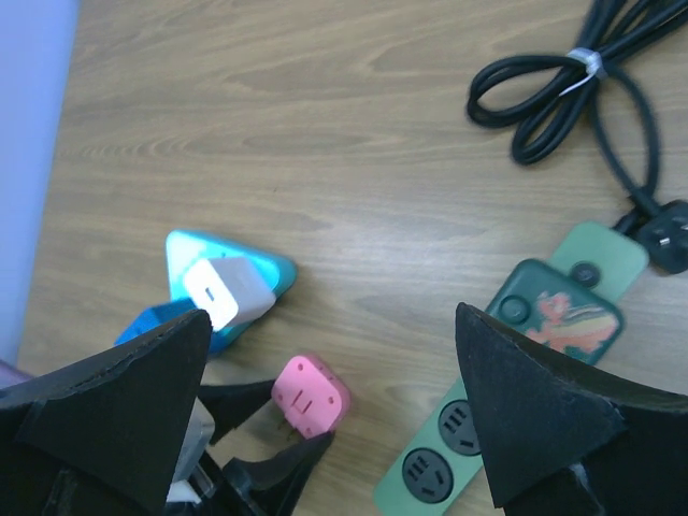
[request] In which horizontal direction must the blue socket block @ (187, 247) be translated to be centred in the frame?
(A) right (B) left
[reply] A
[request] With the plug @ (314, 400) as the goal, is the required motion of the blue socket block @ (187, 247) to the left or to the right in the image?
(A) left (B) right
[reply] B
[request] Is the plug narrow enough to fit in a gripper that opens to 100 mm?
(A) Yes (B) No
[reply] A
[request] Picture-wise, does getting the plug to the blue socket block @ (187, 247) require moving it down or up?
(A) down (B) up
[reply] B
